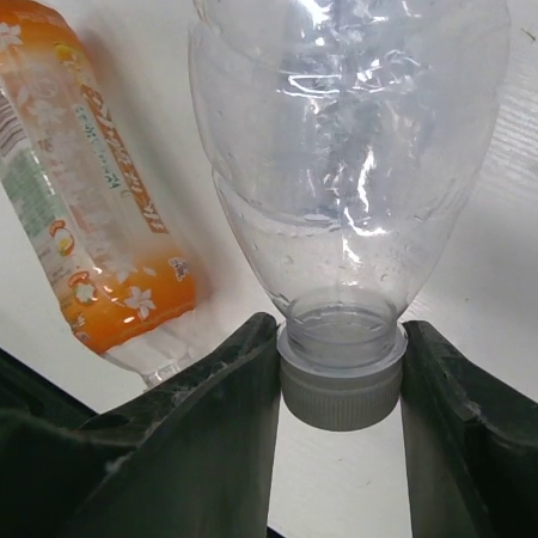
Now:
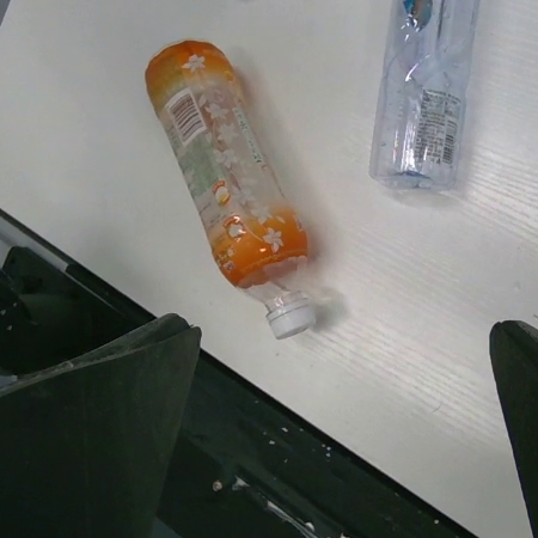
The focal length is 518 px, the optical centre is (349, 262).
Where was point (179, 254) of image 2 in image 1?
[37, 282]
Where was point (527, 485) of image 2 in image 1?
on the gripper
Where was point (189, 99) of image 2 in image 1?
[1, 96]
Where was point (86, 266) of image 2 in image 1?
out of view
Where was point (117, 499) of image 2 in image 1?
on the gripper
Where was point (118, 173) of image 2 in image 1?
out of view
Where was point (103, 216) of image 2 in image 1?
out of view
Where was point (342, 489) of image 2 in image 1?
out of view
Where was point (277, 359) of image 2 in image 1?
hidden
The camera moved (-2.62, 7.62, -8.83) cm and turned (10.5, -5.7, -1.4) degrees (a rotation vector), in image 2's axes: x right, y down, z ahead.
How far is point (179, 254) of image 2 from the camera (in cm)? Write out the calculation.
In image 1: (37, 282)
Lens distortion: small
Without the rotation = (37, 282) rotated by (-10.5, 5.7, 1.4) degrees = (96, 368)
Shift in y = 368 - 254 = 114 px
Pixels from centre = 368 - 262 = 106 px
Depth = (focal length × move down - pixels from centre × move ahead) / shift = (518 × 7.62 - 106 × (-8.83)) / 114 = (3947.16 - (-935.98)) / 114 = 4883.14 / 114 = 42.8 cm
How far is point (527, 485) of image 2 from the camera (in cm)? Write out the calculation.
In image 1: it moves with the camera, so can't triangulate
Estimated depth ≈ 11.8 cm
